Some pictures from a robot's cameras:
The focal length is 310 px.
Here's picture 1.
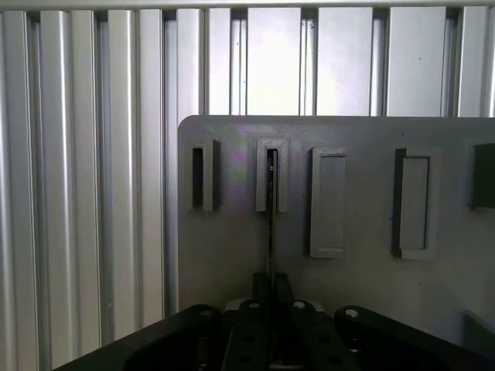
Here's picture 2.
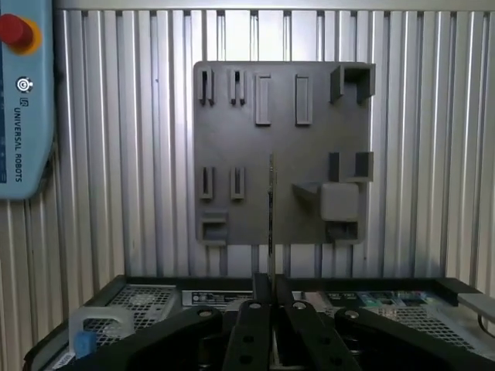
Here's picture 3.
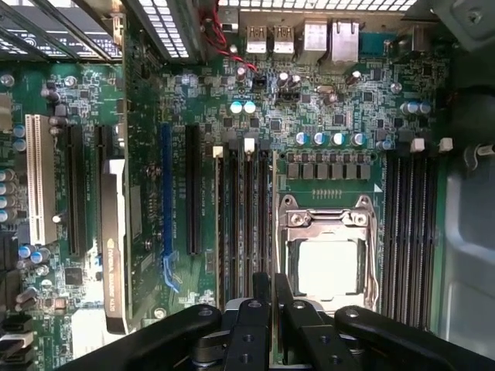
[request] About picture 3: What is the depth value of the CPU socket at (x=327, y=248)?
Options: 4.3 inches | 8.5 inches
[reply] 8.5 inches
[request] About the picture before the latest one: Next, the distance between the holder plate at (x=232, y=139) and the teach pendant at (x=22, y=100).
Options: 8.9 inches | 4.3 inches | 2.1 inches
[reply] 8.9 inches
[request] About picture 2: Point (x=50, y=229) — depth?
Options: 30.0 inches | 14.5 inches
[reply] 14.5 inches
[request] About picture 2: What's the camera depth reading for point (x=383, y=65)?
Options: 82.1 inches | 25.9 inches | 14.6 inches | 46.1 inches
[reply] 14.6 inches
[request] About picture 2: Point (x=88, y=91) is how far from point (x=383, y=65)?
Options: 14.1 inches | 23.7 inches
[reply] 14.1 inches
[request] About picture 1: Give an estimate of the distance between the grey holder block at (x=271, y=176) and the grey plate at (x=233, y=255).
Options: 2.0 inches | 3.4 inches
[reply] 2.0 inches
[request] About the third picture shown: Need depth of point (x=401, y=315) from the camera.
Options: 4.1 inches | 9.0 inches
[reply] 9.0 inches
